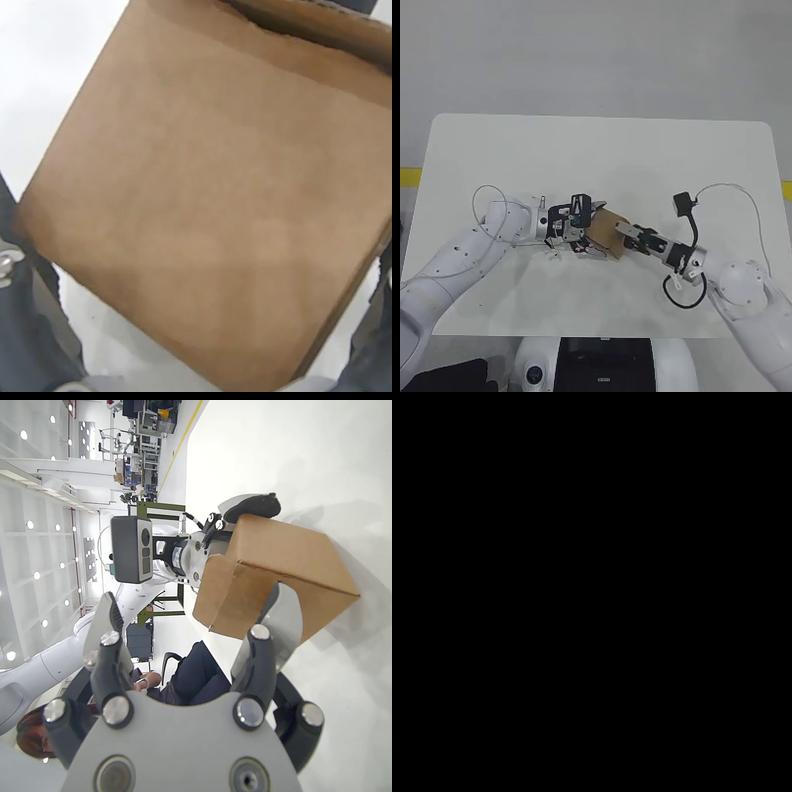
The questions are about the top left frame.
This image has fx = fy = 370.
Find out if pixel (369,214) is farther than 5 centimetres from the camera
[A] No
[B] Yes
[B]
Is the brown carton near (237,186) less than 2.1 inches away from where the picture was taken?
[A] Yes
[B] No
[B]
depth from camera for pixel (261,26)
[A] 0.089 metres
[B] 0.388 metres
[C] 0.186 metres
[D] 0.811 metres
[A]
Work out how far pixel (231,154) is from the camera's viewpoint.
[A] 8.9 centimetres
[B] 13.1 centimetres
[A]
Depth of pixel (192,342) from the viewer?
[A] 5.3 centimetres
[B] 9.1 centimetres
[B]
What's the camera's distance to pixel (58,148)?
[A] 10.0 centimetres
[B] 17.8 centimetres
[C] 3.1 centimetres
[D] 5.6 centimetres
[A]
